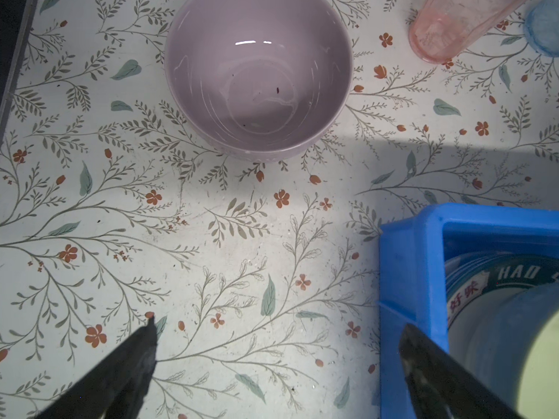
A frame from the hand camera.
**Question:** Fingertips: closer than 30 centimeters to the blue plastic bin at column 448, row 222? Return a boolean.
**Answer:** True

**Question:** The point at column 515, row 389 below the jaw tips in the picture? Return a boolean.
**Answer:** True

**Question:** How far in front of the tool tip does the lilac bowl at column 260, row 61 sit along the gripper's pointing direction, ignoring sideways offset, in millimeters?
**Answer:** 252

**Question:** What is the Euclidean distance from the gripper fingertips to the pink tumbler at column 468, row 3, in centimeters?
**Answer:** 29.4

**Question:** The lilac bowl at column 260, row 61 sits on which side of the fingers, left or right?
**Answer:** left

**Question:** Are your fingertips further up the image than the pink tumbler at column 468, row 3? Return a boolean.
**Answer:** False

